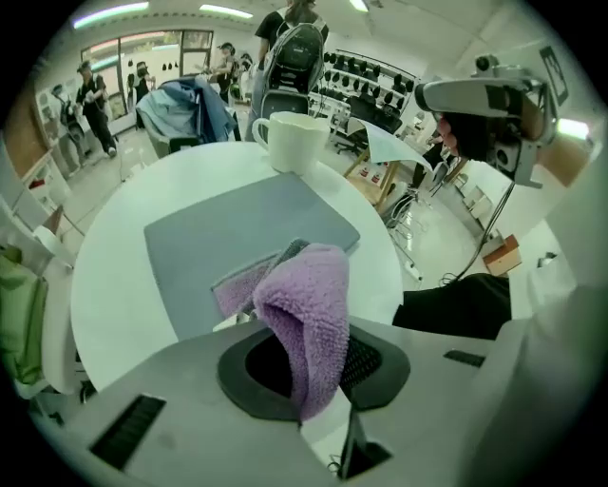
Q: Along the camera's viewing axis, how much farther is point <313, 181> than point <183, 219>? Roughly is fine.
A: Something like 12 cm.
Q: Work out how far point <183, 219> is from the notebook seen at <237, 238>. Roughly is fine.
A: That's roughly 7 cm.
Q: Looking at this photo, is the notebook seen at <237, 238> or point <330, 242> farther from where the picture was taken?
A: Point <330, 242> is further away.
